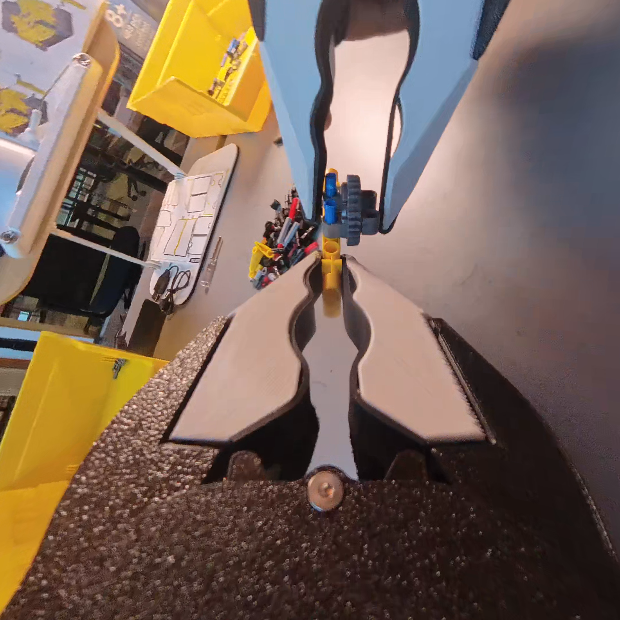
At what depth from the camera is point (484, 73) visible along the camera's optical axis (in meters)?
0.173

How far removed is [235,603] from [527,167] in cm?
19.1

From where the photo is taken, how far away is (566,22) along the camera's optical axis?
14.4cm

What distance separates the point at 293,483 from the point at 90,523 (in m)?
0.033

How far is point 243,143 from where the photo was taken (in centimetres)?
40.6

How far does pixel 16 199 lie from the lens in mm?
310

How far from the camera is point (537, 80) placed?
0.491ft

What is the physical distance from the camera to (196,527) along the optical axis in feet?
0.169

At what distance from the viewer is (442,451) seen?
0.204 ft

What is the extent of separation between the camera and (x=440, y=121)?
104 millimetres

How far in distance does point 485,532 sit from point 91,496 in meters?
0.065

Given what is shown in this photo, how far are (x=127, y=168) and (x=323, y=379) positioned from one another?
2.020m

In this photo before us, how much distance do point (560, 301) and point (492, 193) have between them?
6.6cm

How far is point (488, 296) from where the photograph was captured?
147mm

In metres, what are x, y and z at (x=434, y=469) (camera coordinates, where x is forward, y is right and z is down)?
(0.061, 0.025, 0.030)

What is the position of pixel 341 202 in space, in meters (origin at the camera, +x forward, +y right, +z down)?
(0.126, 0.014, -0.045)

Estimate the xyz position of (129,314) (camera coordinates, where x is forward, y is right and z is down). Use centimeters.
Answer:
(57.2, -30.4, 0.4)
